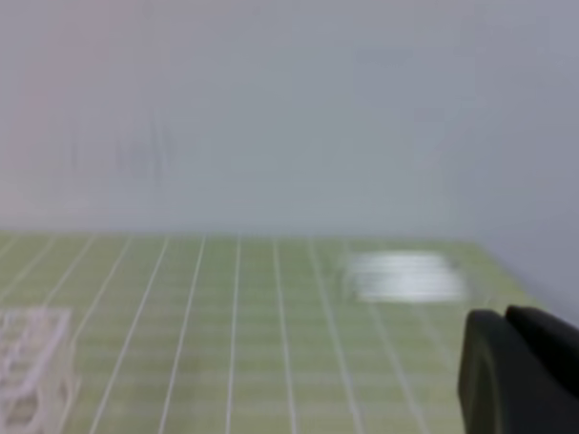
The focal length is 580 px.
Find the real distance, not the image one, between the spot at pixel (240, 58) and the spot at pixel (18, 222). Answer: Approximately 36.5 cm
Find the real distance, not the image one, between the spot at pixel (211, 295) and the spot at pixel (244, 370). Answer: Approximately 14.5 cm
Find the real distance, not the image one, between the spot at pixel (457, 270) and the spot at pixel (146, 142). Answer: Approximately 41.8 cm
how far away is the spot at pixel (18, 222) from the camera in this shot Answer: Approximately 76.9 cm
Of the two, the spot at pixel (146, 142) and the spot at pixel (211, 295), which one is farther back? Answer: The spot at pixel (146, 142)
whether the spot at pixel (457, 270) is farther from the viewer than the spot at pixel (557, 279)
Write 1 for yes and 0 for no. Answer: 0
Check which of the spot at pixel (240, 58) and the spot at pixel (244, 370) is farther from the camera. Answer: The spot at pixel (240, 58)
